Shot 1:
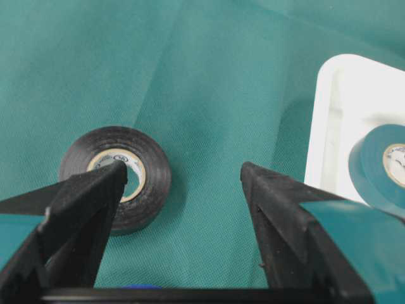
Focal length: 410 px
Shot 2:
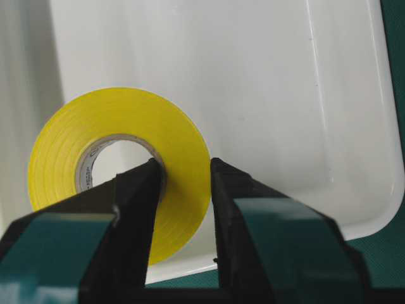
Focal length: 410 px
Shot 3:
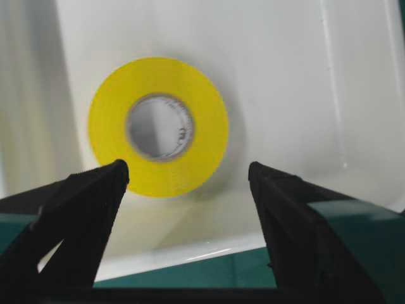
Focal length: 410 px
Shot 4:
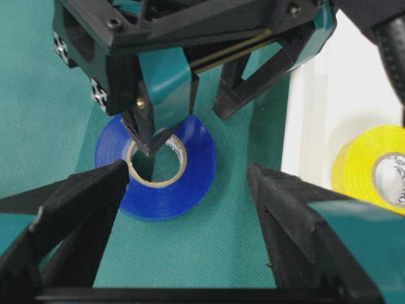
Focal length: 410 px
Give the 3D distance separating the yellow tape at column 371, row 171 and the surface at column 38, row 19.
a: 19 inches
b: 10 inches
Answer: b
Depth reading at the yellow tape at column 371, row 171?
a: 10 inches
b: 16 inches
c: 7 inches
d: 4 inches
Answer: a
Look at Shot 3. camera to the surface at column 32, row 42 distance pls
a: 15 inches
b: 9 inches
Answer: b
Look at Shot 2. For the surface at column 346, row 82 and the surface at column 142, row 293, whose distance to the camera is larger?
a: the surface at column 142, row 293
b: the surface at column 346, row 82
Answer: b
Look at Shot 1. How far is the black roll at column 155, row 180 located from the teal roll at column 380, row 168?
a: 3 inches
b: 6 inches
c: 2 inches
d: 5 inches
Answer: b
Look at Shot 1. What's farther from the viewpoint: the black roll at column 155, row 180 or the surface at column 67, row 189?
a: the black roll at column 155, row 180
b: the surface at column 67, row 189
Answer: a
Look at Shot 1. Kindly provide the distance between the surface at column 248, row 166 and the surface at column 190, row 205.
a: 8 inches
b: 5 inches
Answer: b
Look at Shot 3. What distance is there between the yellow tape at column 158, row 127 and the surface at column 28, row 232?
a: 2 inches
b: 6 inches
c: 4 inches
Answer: b
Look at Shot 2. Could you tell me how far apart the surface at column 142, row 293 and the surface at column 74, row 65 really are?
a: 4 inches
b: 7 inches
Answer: b
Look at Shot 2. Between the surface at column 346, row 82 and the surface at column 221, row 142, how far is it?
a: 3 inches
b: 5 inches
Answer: a
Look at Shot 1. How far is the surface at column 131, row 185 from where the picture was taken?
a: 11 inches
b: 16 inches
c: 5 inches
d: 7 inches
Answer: a
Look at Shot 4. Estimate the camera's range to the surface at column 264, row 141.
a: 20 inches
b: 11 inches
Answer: b
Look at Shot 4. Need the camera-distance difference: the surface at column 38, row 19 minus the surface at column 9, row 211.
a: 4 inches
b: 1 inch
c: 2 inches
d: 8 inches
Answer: d
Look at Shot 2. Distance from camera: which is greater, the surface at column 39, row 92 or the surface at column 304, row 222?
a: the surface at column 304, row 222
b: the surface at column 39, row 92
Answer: b
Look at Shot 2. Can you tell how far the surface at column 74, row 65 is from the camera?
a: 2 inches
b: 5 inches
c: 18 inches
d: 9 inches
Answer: d
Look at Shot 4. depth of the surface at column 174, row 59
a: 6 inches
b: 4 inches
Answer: a
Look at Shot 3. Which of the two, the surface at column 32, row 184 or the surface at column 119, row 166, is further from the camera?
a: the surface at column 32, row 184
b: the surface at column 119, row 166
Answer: a
